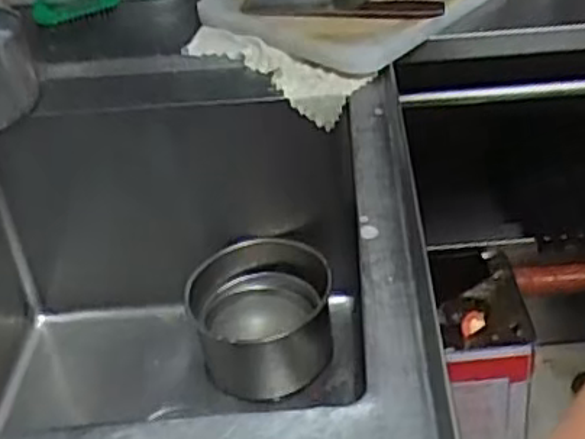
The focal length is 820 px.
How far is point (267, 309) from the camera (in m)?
1.090
